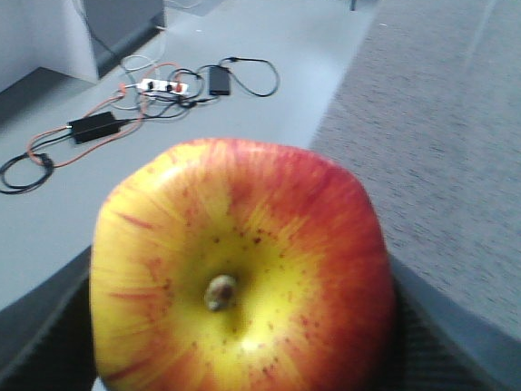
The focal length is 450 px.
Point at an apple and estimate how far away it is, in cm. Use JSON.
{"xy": [240, 270], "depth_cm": 9.4}
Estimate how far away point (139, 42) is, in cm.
227.0
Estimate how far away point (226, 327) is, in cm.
9.1
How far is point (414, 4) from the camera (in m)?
0.782
